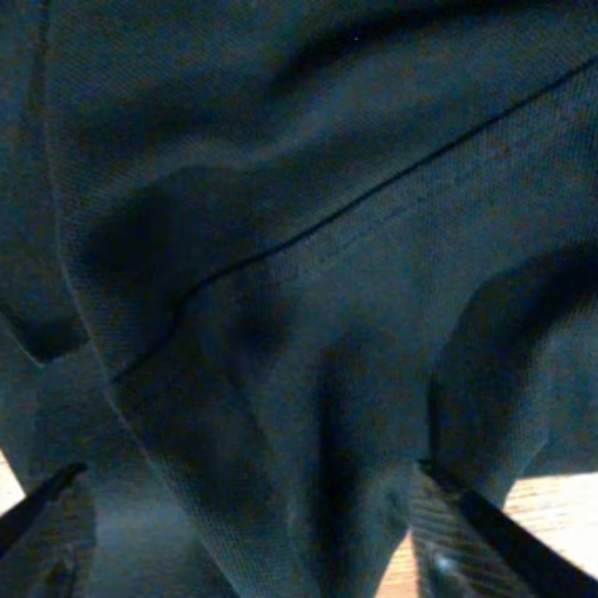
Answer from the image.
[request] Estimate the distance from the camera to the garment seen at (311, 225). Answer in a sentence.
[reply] It's about 13.9 centimeters away.
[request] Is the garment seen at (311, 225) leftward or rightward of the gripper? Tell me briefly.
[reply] Right, I think.
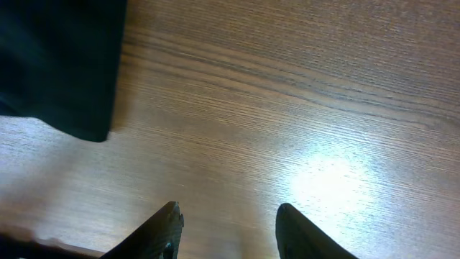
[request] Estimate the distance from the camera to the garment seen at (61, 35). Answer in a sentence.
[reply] It's about 21.9 centimeters away.
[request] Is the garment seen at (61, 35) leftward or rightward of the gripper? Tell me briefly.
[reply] Left, I think.
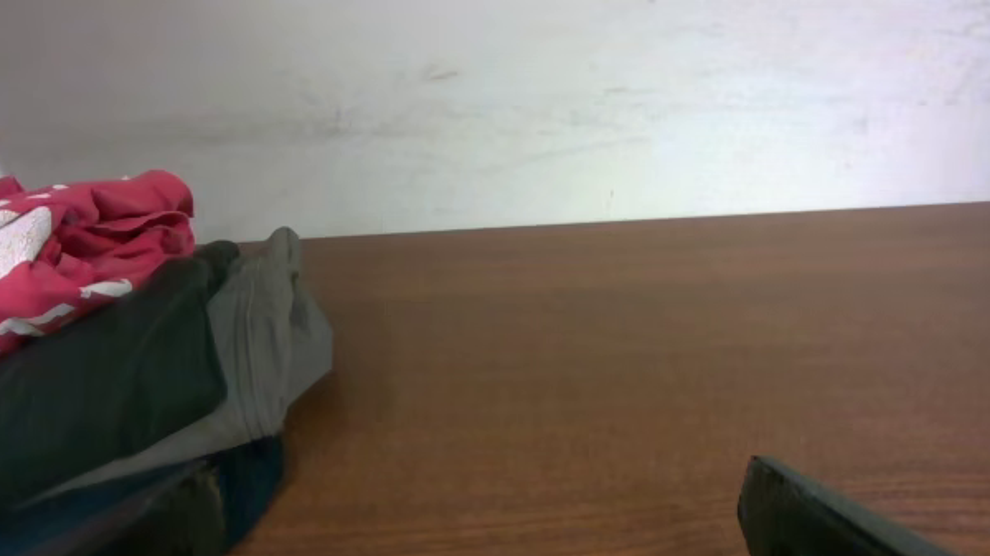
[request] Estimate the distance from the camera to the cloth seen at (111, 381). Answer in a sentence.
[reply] It's about 23.9 centimeters away.
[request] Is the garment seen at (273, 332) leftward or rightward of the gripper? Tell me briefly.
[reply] Left, I think.
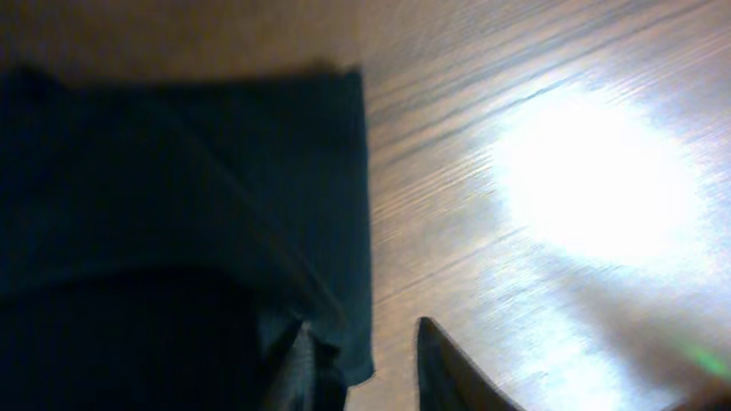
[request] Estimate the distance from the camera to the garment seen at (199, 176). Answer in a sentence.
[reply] It's about 16.3 centimeters away.
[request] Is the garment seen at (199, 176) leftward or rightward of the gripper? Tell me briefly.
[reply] Left, I think.
